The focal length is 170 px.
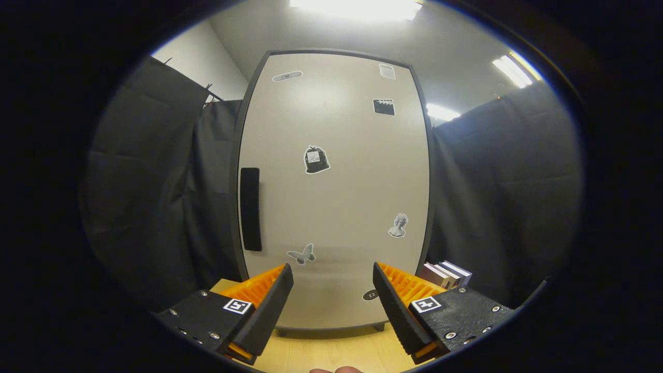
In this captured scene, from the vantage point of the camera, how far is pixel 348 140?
299 millimetres

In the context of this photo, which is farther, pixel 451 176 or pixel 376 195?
pixel 451 176

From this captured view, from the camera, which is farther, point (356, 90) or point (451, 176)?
point (451, 176)

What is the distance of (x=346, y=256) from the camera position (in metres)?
0.307

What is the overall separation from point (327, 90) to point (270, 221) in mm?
323

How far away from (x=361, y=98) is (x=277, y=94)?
18.0 centimetres

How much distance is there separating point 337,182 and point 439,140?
112.0cm

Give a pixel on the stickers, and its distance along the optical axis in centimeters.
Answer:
[316,159], 29.7 centimeters

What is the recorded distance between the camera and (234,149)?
28.8 centimetres

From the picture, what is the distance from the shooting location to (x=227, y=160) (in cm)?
86.1

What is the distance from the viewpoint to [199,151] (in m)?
0.766

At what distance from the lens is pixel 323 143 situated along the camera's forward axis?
29.7 centimetres

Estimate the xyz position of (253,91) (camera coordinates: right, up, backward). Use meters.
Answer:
(-0.189, 0.265, -0.285)

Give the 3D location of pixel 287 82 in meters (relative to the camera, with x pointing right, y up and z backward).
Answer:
(-0.109, 0.285, -0.290)

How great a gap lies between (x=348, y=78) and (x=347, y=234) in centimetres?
38.0

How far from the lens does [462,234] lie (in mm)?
781

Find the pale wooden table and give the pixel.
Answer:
(331, 352)

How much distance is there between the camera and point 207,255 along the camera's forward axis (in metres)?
0.690

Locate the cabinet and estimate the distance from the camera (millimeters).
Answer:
(331, 197), 302 millimeters
